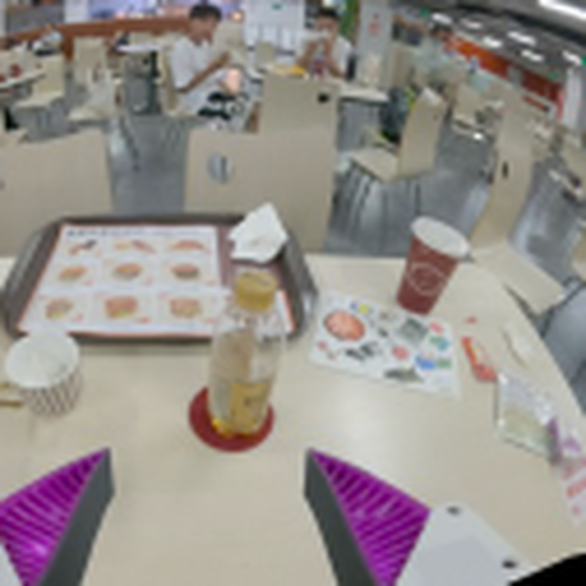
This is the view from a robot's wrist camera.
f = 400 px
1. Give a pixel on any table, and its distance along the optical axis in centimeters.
column 205, row 579, 27.0 centimeters
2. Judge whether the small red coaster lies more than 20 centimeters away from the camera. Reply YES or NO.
YES
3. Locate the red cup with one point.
column 431, row 260
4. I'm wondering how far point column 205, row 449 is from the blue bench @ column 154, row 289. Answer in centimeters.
Blue bench not found
